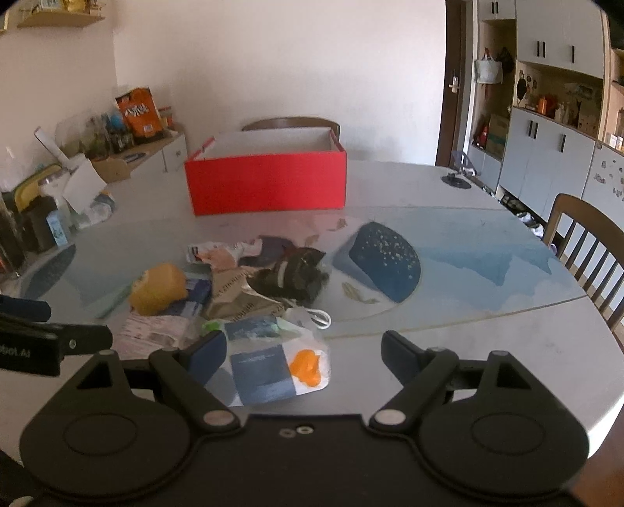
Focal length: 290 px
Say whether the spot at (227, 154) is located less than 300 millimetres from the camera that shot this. No.
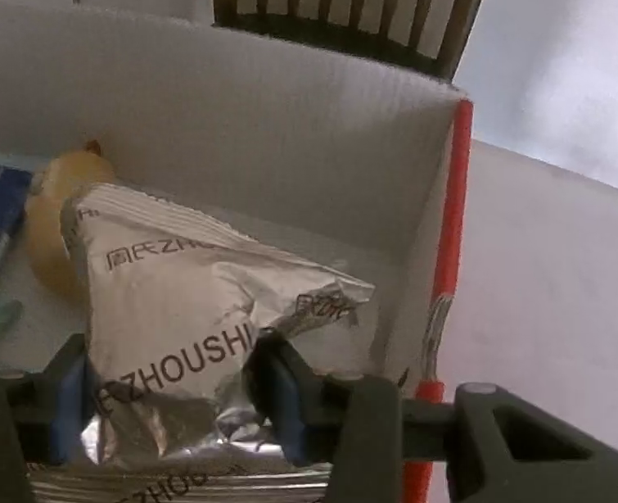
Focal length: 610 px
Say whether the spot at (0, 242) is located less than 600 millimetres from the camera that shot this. Yes.
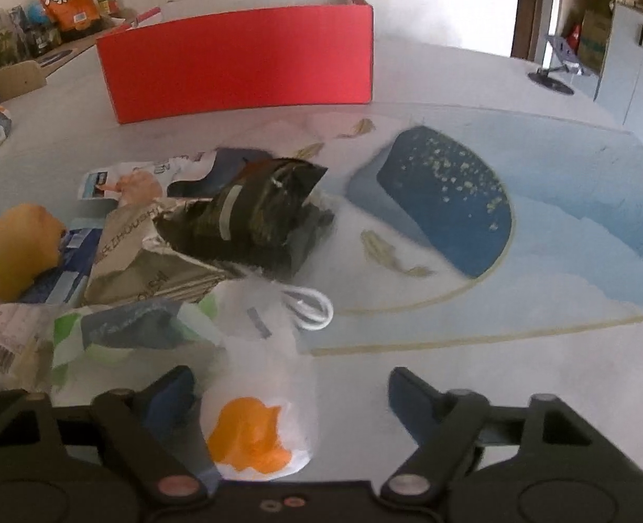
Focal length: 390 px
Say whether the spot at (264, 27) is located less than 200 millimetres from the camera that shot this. No.
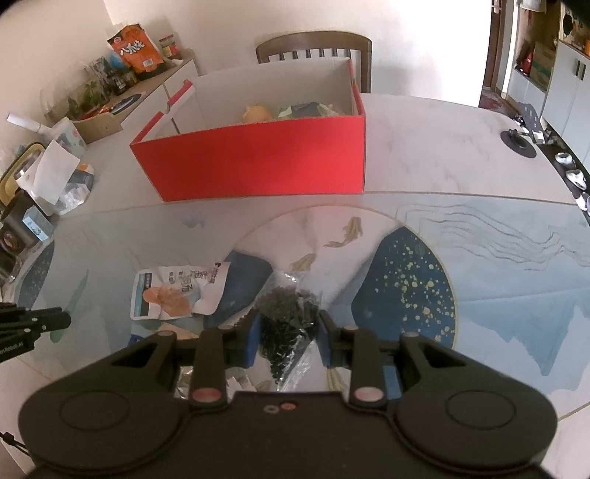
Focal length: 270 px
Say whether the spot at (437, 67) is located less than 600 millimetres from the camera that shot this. No.
